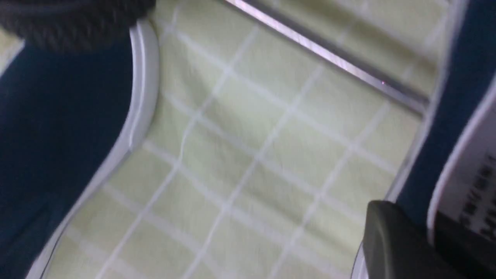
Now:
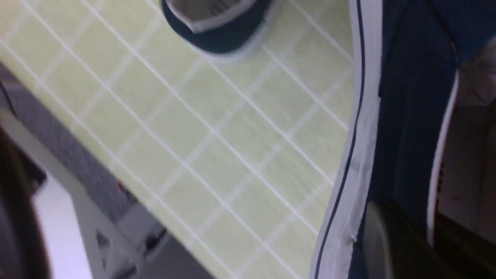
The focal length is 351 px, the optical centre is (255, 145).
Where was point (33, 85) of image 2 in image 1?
out of view
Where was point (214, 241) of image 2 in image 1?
out of view
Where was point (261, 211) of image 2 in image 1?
out of view
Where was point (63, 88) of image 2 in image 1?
out of view
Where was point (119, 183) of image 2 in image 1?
out of view
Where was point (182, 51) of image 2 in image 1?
out of view
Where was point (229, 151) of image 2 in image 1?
out of view
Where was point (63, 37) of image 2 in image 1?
out of view
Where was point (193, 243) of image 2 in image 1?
out of view
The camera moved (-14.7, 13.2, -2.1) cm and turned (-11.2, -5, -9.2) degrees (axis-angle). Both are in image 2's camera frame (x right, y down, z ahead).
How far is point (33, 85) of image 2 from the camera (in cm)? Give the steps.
Same point in image 1: out of view, so can't triangulate
Estimated depth ≈ 32.7 cm
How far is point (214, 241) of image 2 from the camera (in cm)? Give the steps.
Same point in image 1: out of view, so can't triangulate
Estimated depth ≈ 31.4 cm
